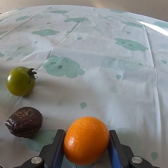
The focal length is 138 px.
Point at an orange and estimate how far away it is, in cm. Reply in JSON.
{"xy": [86, 143], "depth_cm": 9.3}
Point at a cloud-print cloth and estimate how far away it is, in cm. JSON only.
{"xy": [154, 71], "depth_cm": 19.3}
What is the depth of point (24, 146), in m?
0.12
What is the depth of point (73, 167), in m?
0.11
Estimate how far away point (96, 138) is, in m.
0.10
